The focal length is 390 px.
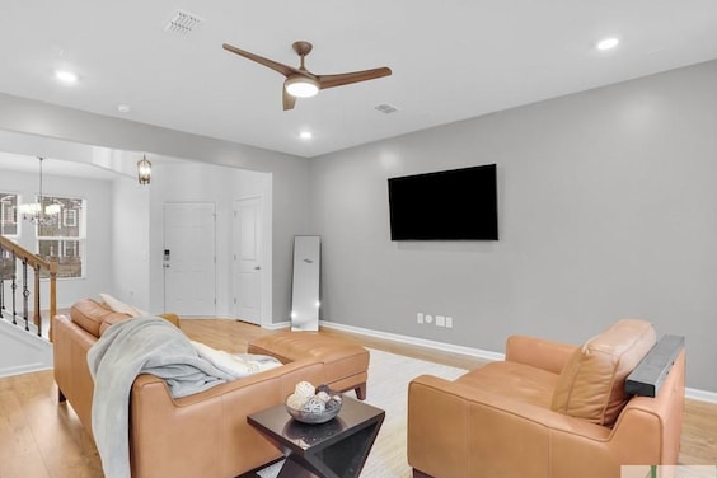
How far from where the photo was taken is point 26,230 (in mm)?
7042

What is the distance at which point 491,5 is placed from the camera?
240 centimetres

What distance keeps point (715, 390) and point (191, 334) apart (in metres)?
5.61

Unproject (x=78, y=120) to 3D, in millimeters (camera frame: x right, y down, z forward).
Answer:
(-2846, -1200, 3882)

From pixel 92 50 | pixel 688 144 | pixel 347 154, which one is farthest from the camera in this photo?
pixel 347 154

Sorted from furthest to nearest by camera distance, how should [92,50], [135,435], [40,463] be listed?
[92,50], [40,463], [135,435]

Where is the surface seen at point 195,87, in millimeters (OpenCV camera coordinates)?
(-1455, -1343, 3446)

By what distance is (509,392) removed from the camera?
216 centimetres

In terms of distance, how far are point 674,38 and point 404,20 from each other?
75.8 inches

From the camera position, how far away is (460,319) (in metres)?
4.52

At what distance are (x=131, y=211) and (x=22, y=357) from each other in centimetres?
412

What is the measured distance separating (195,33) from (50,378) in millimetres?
3344

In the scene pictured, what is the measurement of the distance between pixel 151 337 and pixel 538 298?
3560 millimetres

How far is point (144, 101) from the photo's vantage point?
3712 mm

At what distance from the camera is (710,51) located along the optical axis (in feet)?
9.99

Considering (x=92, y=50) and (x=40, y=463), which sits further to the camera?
(x=92, y=50)

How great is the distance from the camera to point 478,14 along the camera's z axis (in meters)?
2.49

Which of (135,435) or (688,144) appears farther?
(688,144)

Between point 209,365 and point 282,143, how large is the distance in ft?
13.3

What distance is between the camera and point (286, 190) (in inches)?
234

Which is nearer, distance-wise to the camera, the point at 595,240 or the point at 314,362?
the point at 314,362

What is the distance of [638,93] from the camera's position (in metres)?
3.48

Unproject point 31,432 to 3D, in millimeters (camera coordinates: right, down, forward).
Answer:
(-2182, 1292, 2483)
